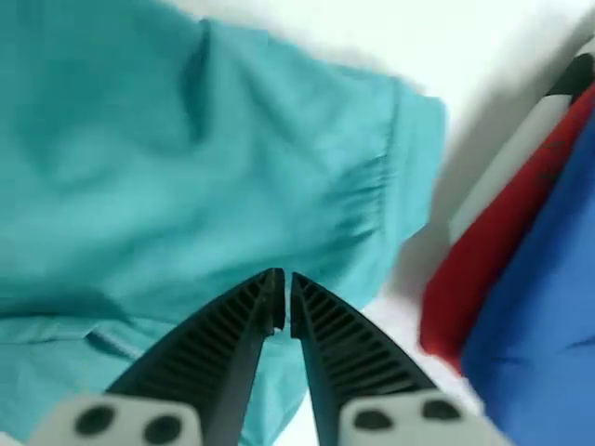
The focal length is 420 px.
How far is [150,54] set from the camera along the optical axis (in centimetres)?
16.3

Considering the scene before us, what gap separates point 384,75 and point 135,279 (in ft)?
0.428

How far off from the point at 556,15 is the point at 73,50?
197 mm

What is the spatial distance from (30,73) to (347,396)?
0.162 metres

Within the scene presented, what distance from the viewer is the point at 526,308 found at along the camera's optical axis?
5.39 inches

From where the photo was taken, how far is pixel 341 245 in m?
0.177

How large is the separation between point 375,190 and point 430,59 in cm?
5.9

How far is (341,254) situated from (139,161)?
0.291ft

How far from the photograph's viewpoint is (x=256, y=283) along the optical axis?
12.4 centimetres

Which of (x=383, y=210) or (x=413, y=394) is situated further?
(x=383, y=210)

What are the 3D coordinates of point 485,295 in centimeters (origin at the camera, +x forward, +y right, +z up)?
(15.5, 6.6, -2.6)

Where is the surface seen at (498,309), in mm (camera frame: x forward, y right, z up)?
(144, 66, -30)

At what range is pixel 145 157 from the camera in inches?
6.46

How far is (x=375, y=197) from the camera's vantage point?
0.584ft

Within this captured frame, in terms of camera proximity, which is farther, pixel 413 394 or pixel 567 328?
pixel 567 328

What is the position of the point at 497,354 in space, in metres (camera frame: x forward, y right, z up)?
(0.139, 0.063, -0.043)

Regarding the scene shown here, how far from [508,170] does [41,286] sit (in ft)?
0.624

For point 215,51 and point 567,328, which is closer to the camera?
point 567,328

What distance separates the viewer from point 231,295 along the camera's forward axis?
0.381 feet

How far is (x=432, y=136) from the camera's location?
0.180 metres

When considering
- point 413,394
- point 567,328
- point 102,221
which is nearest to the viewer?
point 413,394

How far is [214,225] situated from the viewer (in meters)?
0.169

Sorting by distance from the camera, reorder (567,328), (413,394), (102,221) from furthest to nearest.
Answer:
1. (102,221)
2. (567,328)
3. (413,394)
